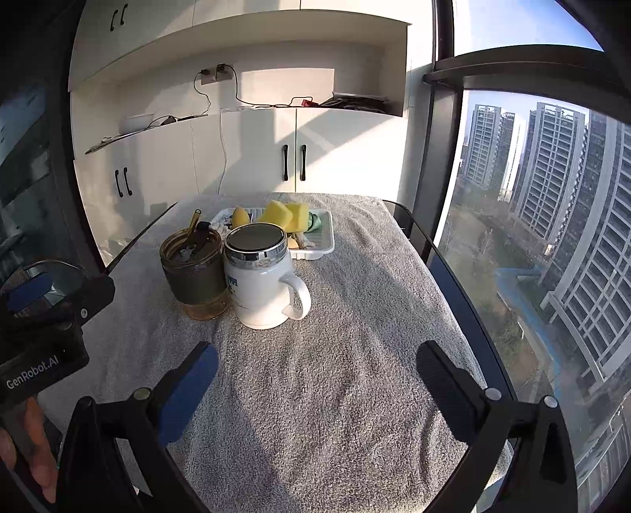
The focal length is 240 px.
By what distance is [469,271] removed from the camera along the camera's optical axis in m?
0.897

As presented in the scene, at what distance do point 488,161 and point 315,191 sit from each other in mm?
644

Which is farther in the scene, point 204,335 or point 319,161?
point 319,161

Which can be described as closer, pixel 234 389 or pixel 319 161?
pixel 234 389

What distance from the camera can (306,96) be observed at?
0.937 m

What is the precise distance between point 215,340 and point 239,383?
0.240 feet

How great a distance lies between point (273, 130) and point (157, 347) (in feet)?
2.387

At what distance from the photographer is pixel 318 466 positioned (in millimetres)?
178

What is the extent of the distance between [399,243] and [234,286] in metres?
0.382

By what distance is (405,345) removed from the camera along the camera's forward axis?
0.299 meters

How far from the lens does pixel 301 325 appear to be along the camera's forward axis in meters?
0.324

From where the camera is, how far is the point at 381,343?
0.303 meters

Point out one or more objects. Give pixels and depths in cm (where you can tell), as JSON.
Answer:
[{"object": "glass tumbler", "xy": [195, 272]}, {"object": "white lidded mug", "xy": [262, 276], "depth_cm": 26.8}, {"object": "green cloth", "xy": [316, 221], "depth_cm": 51.4}]

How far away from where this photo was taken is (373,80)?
2.885 feet

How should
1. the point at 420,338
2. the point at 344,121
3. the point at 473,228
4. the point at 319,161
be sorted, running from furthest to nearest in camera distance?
the point at 473,228 → the point at 319,161 → the point at 344,121 → the point at 420,338

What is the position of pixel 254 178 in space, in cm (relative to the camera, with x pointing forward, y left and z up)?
(80.2, 22.0, 34.3)

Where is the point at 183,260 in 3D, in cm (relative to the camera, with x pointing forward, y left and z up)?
(26.2, 16.2, 1.6)

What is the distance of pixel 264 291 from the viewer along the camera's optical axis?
27.6cm
